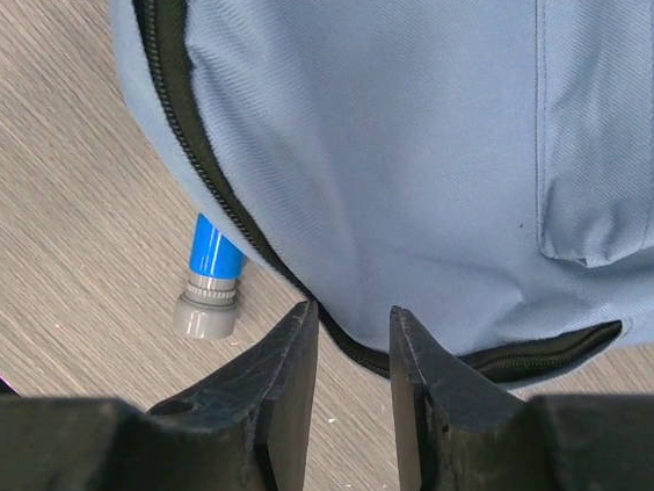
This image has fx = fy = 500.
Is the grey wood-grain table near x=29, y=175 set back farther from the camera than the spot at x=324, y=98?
yes
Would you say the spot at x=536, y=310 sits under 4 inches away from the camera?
no
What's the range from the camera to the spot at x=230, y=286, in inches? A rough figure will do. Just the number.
11
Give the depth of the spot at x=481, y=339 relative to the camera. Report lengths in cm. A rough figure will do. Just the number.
19
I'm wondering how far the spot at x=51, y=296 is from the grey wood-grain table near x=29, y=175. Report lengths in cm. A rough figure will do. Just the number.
7
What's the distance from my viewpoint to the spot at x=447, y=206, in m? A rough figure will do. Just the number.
0.20
